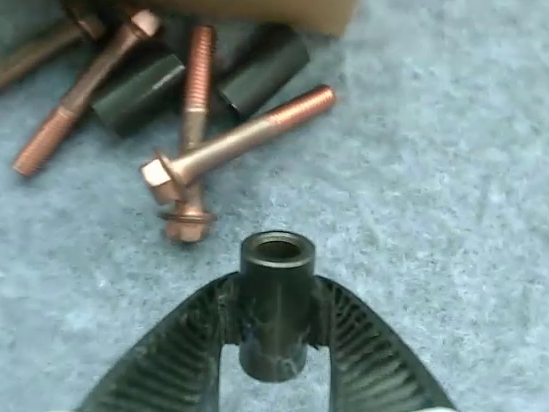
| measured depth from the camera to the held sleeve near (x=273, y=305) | 10.5 cm. |
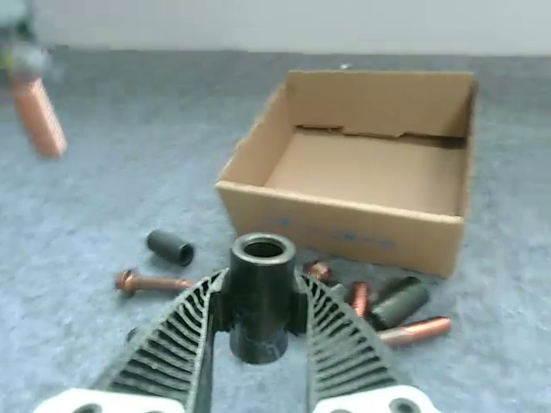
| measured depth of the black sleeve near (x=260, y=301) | 10.6 cm. |
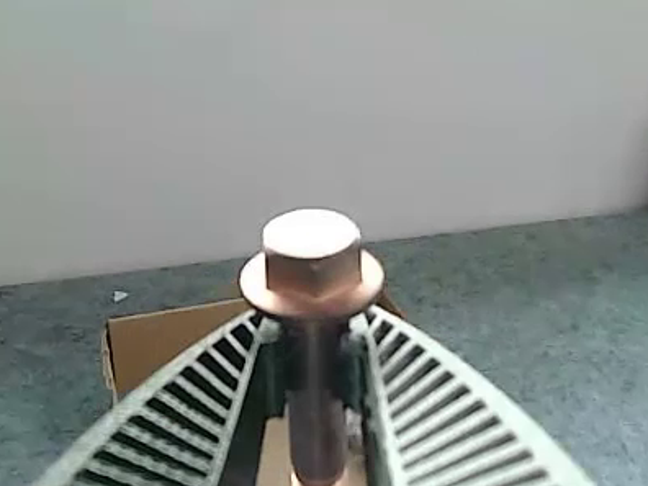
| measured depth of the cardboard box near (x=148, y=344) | 38.3 cm. |
